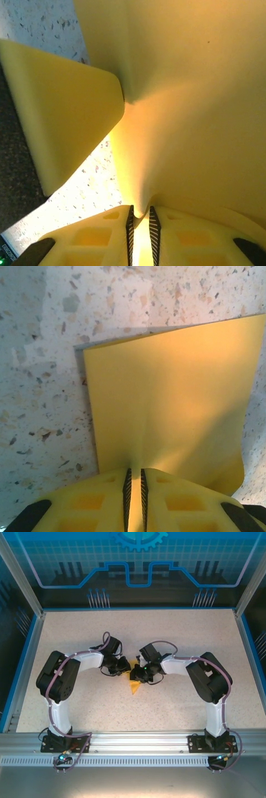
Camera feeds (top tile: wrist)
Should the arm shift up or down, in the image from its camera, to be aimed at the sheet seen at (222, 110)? up
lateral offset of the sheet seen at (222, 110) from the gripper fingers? right: 22 mm
